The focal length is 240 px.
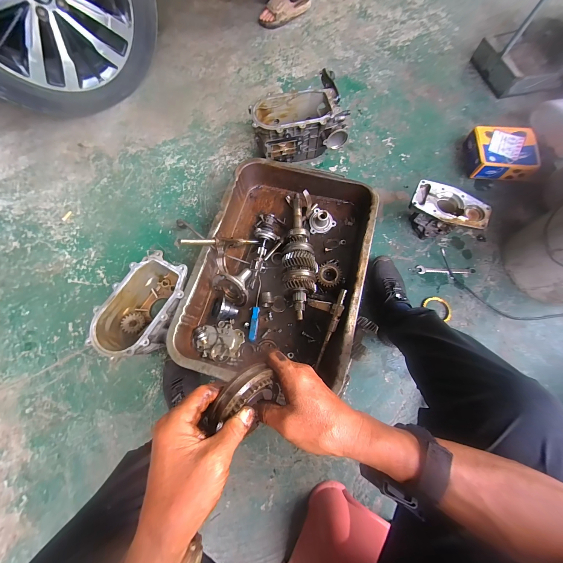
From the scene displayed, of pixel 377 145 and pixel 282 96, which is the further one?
pixel 377 145

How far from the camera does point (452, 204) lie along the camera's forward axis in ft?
2.175

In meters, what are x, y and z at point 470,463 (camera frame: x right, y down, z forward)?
(0.171, 0.165, 0.222)

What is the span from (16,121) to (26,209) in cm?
40.9

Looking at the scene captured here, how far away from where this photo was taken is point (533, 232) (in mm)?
659

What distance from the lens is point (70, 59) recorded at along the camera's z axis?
792mm

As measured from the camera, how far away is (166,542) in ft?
0.569

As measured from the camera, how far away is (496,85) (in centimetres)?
85.8

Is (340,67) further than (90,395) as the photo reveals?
Yes

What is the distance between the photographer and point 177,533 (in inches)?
6.95

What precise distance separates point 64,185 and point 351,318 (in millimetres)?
1065

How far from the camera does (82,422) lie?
25.01 inches

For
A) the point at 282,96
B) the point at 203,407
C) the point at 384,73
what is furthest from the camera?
the point at 384,73

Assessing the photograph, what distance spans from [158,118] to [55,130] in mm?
413

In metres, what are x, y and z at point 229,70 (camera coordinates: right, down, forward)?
(-0.212, -0.851, 0.987)

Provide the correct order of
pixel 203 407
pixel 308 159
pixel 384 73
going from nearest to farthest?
pixel 203 407
pixel 308 159
pixel 384 73

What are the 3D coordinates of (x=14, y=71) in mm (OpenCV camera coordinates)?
(-806, -634, 738)

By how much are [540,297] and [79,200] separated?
145.8 cm

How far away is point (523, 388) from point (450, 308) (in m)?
0.479

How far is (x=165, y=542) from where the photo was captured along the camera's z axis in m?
0.173

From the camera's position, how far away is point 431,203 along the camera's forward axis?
0.672m

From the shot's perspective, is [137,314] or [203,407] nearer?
[203,407]

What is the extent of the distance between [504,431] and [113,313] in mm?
764
